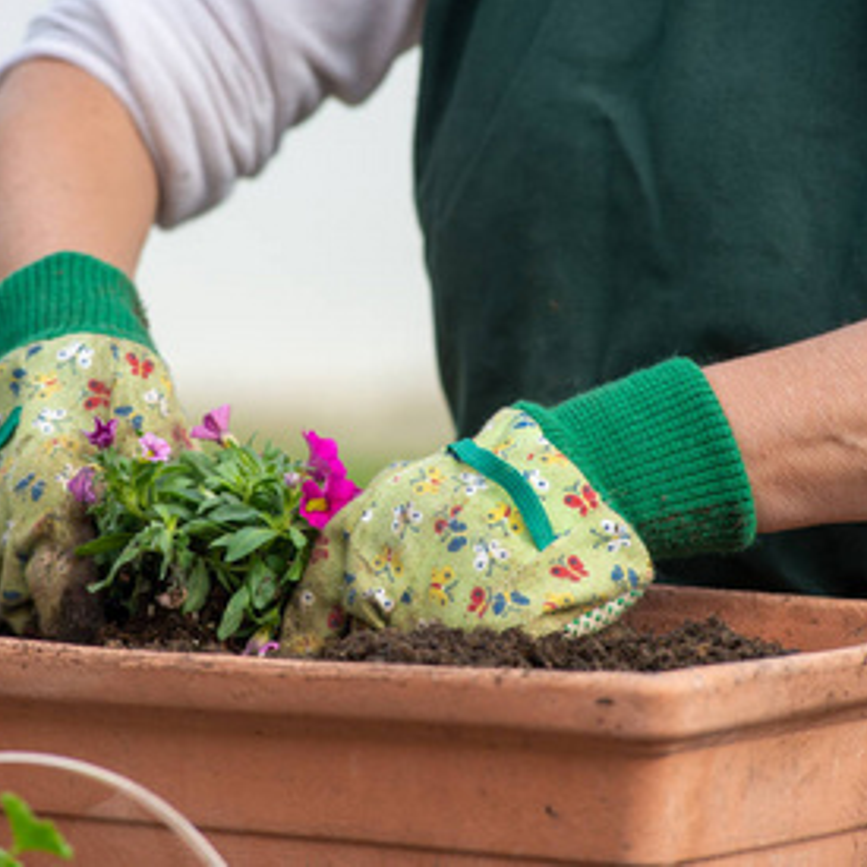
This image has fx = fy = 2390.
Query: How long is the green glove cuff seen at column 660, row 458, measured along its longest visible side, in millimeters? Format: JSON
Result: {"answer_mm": 95}
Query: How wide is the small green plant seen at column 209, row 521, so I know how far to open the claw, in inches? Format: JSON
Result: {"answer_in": 4.0}
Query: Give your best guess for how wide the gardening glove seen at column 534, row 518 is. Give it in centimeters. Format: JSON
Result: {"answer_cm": 9.8}
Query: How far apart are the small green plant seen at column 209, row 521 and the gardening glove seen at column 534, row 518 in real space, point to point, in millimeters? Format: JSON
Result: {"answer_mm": 146}
